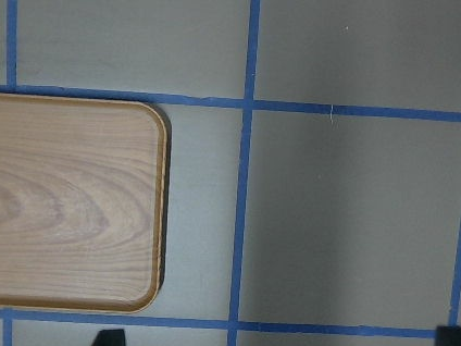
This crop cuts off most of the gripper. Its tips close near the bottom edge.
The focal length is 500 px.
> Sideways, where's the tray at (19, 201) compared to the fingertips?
left 240 millimetres
